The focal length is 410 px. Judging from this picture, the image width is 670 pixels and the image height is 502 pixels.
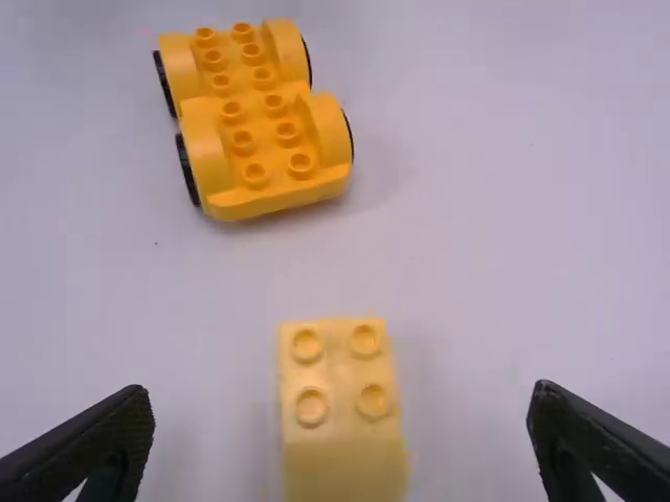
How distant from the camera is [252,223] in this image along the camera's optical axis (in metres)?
0.158

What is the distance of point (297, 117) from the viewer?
0.156 meters

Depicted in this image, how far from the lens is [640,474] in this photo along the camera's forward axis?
0.061m

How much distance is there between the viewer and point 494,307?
0.492ft

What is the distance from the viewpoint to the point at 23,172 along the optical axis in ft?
0.523

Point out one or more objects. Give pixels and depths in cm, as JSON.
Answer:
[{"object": "yellow brick", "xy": [340, 409], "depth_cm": 10.3}]

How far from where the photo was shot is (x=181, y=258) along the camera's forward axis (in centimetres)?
14.7

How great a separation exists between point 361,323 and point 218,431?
2.12 inches

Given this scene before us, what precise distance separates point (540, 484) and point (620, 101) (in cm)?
20.4

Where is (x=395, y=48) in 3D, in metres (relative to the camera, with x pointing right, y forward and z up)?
(0.032, 0.224, 0.114)

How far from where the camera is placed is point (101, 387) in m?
0.123

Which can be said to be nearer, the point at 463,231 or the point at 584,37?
the point at 463,231

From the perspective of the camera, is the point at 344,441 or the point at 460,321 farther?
the point at 460,321

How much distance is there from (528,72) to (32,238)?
24.8 centimetres

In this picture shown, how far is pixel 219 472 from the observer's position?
0.115m

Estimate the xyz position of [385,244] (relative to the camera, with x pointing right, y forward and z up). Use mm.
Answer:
(19, 159, 5)

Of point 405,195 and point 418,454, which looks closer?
point 418,454

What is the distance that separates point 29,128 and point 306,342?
0.506 feet
